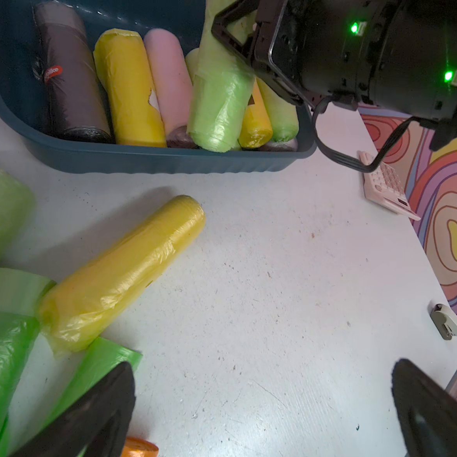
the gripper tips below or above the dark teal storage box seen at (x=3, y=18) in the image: Below.
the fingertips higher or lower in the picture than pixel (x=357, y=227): Lower.
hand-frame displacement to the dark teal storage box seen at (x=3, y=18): Left by 23.8 centimetres, up by 14.2 centimetres, forward by 23.6 centimetres.
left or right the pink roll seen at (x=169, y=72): Left.
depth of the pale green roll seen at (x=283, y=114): 34.1 centimetres.
